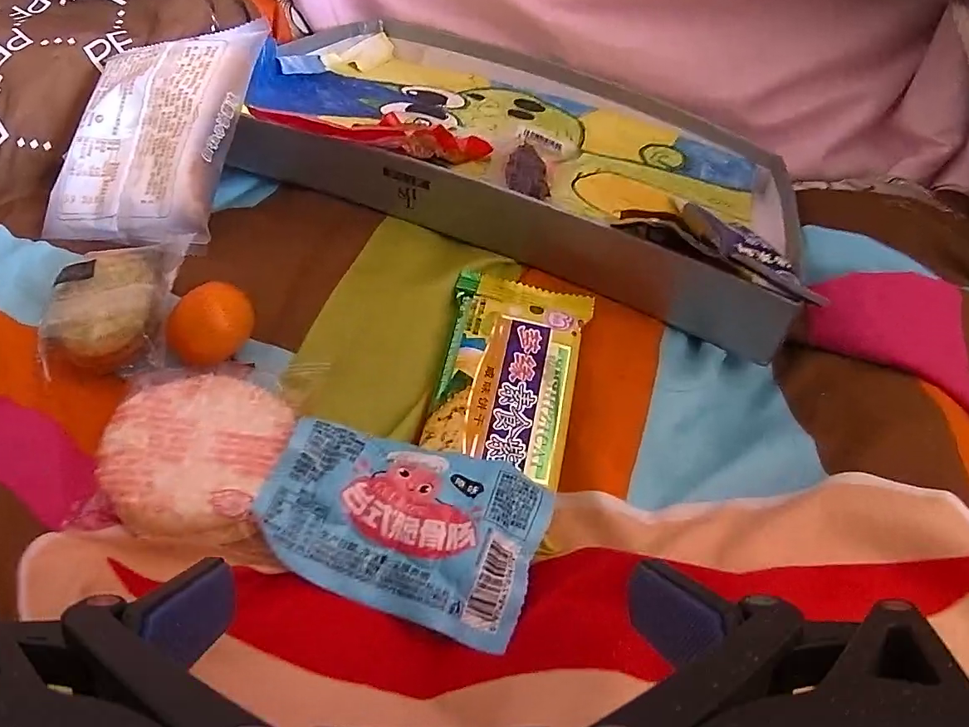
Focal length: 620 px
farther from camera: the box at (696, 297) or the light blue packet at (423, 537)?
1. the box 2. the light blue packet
1
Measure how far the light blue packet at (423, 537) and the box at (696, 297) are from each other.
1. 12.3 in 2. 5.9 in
2
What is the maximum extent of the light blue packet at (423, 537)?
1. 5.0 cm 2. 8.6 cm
2
